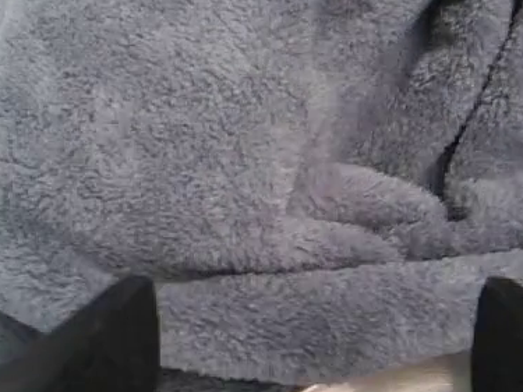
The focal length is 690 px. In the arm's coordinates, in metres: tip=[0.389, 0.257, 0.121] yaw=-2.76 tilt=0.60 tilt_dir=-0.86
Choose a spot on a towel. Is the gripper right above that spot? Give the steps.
Towel: at (279, 99)
Where the gripper would land: (363, 344)
Error right in the picture ≈ -0.023 m
Error up in the picture ≈ 0.069 m
Picture right, in the arm's axes = (cos(yaw), sin(yaw)) = (cos(-2.76), sin(-2.76)) = (-0.928, -0.372)
Picture up, in the arm's axes = (-sin(yaw), cos(yaw)) = (0.372, -0.928)
Move = error right × picture right + error up × picture up = -0.023 × (-0.928, -0.372) + 0.069 × (0.372, -0.928) = (0.047, -0.055) m
New position = tip + move = (0.389, 0.257) + (0.047, -0.055) = (0.436, 0.202) m
Length of the move = √(0.047² + (-0.055)²) = 0.072 m
Lined up (within 0.02 m)? 0.072 ≥ 0.02, so no
